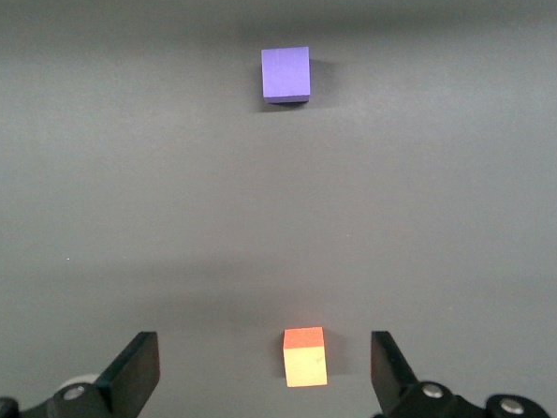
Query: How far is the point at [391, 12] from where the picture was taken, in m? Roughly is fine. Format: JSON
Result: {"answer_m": 0.51}
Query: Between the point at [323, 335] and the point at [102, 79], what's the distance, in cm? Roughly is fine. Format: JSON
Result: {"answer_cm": 52}
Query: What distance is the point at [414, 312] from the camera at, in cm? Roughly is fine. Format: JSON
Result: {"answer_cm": 57}
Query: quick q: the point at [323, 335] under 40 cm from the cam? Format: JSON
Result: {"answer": false}
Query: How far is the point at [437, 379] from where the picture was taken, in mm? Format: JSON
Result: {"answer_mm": 584}
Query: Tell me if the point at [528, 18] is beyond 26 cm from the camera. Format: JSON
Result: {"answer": true}
